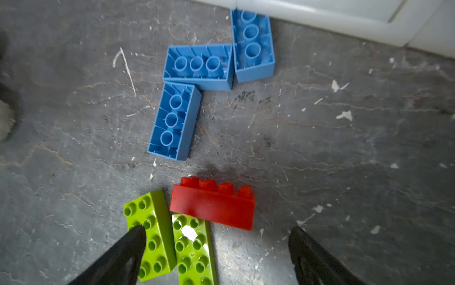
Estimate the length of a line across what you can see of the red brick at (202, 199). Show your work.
Physical size ≈ 6.3 cm
Edge pixels: (171, 194), (254, 209)
Apparent size = sqrt((254 - 171)^2 + (209 - 194)^2) = 84 px
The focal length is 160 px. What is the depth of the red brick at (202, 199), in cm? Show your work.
Depth = focal length * physical size / apparent size = 160 * 6.3 / 84 = 12.0 cm
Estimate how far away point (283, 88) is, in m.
0.142
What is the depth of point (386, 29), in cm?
10.0
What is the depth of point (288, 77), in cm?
14.2
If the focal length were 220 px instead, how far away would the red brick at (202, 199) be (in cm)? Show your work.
Depth = focal length * physical size / apparent size = 220 * 6.3 / 84 = 16.5 cm
